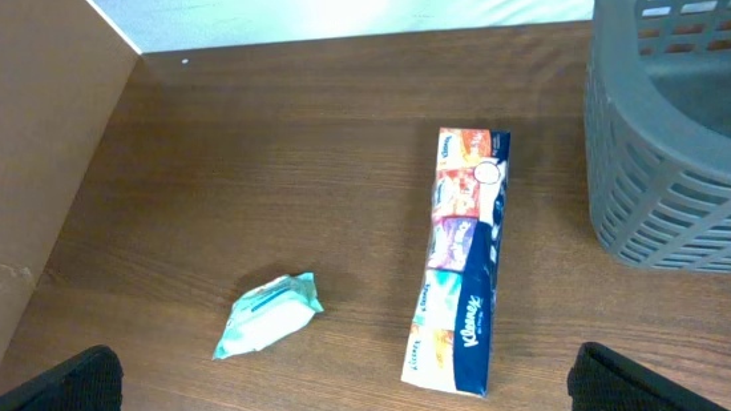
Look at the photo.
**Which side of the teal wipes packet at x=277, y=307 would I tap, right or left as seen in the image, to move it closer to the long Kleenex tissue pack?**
left

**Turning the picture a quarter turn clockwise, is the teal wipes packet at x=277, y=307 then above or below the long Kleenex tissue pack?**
above

